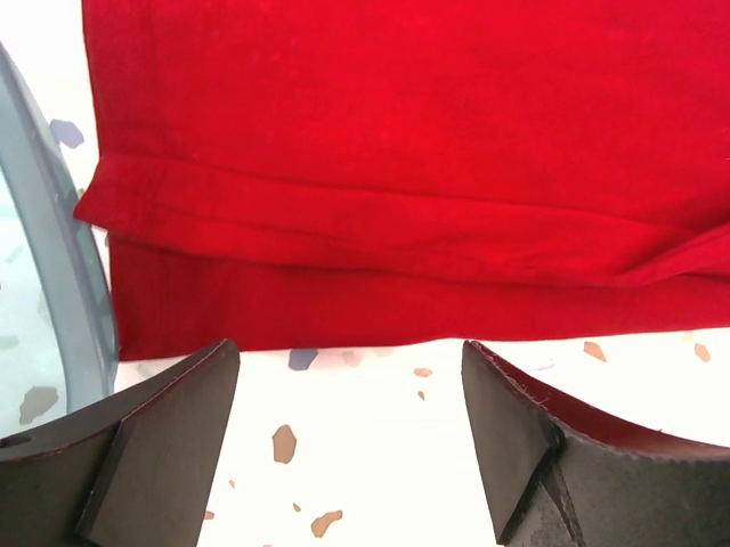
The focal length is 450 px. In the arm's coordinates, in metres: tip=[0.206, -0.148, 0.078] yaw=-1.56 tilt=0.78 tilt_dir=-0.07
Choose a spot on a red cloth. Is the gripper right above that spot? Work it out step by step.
Red cloth: pixel (327, 171)
Spot straight below the gripper: (342, 318)
Gap right in the picture ≈ -0.007 m
Gap up in the picture ≈ 0.070 m
Picture right, in the arm's axes = (cos(yaw), sin(yaw)) = (cos(-1.56), sin(-1.56)) = (0.011, -1.000)
Picture up, in the arm's axes = (-sin(yaw), cos(yaw)) = (1.000, 0.011)
Move = gap right × picture right + gap up × picture up = -0.007 × (0.011, -1.000) + 0.070 × (1.000, 0.011) = (0.070, 0.008) m
New position = tip + move = (0.206, -0.148) + (0.070, 0.008) = (0.276, -0.140) m
Distance to move = √(0.070² + 0.008²) = 0.070 m
Lined up (within 0.02 m)? 0.070 ≥ 0.02, so no
